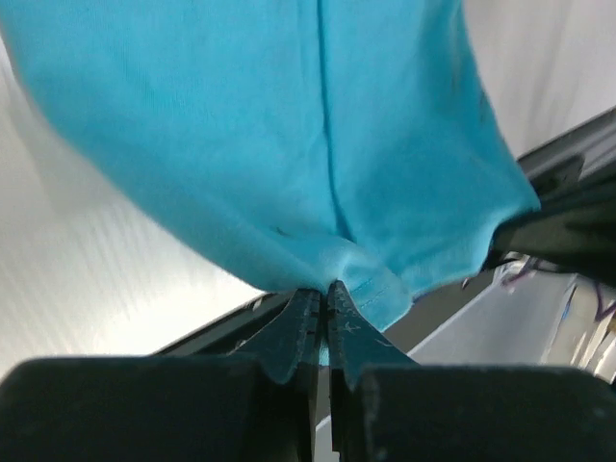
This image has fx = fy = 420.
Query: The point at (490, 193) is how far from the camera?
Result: 21.9 cm
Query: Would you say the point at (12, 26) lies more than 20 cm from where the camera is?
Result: no
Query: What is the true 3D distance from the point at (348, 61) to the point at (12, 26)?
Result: 13.4 cm
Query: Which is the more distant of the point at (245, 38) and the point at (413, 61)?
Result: the point at (413, 61)
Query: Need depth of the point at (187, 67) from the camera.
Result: 15.7 cm
